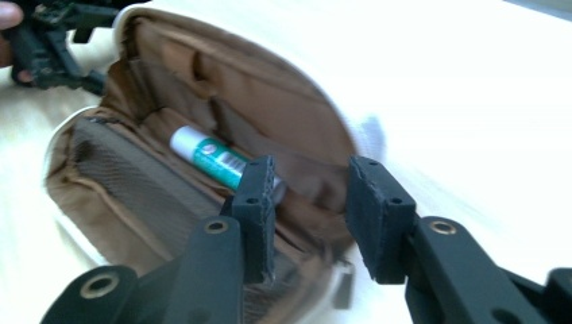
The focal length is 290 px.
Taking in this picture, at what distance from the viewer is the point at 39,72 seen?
247 millimetres

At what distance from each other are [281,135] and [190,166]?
0.092 meters

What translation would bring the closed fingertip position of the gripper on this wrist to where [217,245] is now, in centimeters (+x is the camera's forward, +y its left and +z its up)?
(-5.0, 2.3, -1.1)

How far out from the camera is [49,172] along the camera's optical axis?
0.215 metres

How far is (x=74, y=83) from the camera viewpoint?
0.268 metres

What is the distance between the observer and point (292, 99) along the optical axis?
16.1cm

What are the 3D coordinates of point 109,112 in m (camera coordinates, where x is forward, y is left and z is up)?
(0.240, 0.145, 0.040)

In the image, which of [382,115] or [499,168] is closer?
[499,168]

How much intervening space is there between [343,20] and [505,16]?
0.200 meters

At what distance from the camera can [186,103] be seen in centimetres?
24.1

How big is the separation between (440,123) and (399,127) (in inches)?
1.44

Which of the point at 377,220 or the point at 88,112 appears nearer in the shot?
the point at 377,220

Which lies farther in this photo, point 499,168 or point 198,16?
point 499,168

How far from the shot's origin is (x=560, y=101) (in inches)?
10.53

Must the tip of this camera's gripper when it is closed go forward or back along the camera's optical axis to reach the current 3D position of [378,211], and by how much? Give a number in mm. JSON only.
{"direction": "back", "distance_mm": 36}

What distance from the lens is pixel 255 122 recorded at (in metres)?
0.192

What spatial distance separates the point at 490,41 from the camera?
0.333 m

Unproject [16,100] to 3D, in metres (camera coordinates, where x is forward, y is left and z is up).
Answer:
(0.321, 0.296, 0.067)

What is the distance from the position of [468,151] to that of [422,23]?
0.683 feet

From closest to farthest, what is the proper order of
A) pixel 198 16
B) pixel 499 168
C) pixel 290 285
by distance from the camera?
pixel 290 285
pixel 198 16
pixel 499 168

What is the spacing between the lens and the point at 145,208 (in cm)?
19.6

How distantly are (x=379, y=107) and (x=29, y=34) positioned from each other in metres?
0.318

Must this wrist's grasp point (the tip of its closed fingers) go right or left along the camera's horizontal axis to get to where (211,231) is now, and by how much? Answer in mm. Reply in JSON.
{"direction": "left", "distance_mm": 26}

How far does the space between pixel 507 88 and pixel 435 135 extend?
0.105 m

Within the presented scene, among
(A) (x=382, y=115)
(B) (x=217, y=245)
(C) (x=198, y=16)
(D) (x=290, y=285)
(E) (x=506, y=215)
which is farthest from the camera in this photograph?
(A) (x=382, y=115)

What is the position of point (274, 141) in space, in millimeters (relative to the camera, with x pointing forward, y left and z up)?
(191, 7, 13)

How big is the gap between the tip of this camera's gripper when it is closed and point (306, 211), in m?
0.081
